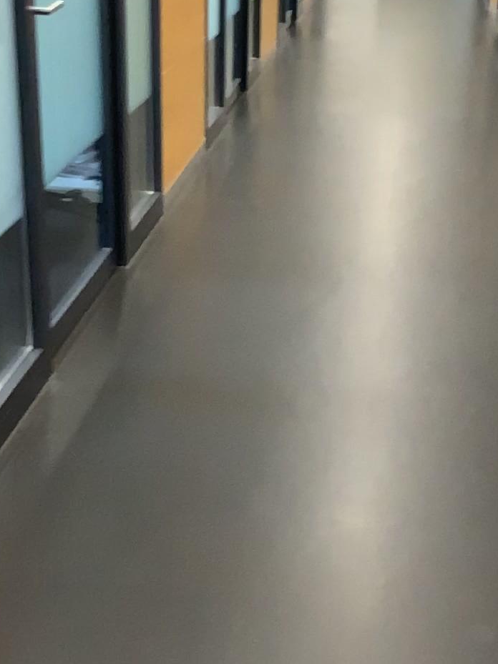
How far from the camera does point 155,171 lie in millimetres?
4728

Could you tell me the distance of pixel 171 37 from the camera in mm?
4757

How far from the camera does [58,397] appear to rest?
3.17 m

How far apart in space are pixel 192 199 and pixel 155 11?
83cm

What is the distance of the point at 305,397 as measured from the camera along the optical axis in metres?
3.20

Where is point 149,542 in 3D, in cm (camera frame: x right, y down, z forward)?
(-22, 46, 256)

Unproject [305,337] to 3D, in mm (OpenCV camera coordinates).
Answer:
(177, 19, 3580)

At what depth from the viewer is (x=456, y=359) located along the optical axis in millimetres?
3448

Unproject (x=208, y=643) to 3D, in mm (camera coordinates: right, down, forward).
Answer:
(-76, 603, 2245)

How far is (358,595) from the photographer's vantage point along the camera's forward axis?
2.39 m

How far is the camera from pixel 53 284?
12.3 ft

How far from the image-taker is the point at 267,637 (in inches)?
89.0

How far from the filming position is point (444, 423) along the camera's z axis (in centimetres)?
307
